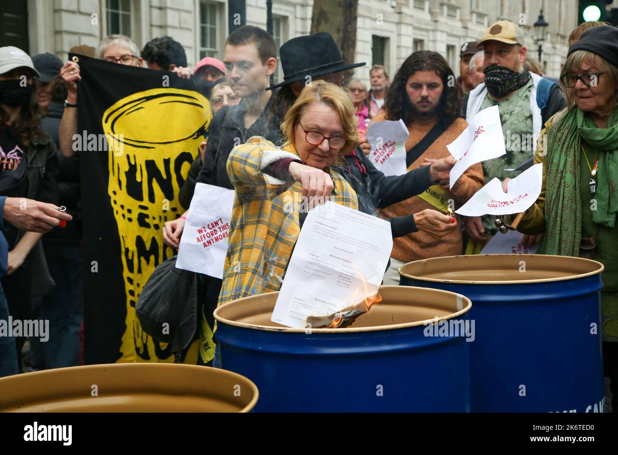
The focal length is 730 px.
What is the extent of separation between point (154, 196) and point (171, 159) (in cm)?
23

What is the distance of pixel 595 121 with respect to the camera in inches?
123

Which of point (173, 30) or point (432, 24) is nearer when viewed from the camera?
point (173, 30)

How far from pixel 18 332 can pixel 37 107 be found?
1291 mm

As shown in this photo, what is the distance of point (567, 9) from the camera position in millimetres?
39812

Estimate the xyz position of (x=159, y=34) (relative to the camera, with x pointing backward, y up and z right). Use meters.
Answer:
(-14.43, 3.79, -2.94)

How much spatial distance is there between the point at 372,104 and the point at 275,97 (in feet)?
22.5

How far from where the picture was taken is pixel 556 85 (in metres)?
3.86

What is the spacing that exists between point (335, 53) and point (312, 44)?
0.11 metres

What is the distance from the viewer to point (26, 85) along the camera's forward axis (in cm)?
383

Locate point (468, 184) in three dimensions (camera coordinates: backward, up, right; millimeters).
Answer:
(-3506, 204, 764)

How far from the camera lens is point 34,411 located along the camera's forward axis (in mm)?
1593

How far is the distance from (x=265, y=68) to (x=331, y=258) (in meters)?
1.90

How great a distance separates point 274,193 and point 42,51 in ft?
35.6

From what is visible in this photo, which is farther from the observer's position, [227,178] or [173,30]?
[173,30]

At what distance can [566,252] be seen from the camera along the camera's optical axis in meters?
3.02

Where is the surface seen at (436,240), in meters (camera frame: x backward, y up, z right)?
(-3.63, -0.06, 0.63)

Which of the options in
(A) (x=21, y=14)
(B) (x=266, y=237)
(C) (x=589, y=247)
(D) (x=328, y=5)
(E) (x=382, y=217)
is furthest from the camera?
(A) (x=21, y=14)

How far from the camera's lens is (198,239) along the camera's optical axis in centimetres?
346

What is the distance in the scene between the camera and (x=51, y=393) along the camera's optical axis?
5.35 ft

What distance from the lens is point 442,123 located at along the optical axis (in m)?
3.80
